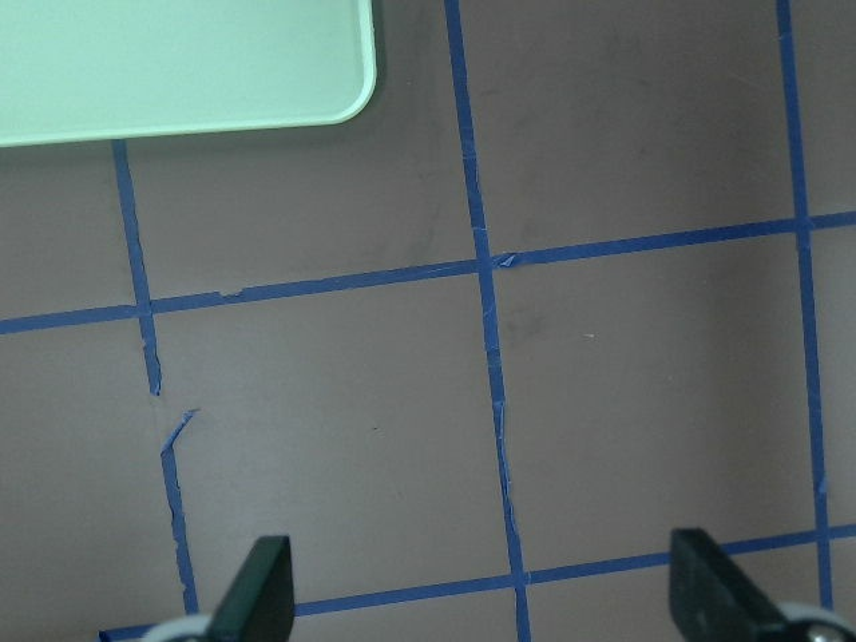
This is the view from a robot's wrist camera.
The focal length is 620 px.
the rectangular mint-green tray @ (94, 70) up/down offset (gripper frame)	up by 8 in
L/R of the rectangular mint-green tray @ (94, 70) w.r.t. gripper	left
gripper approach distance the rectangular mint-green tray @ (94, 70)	11 in
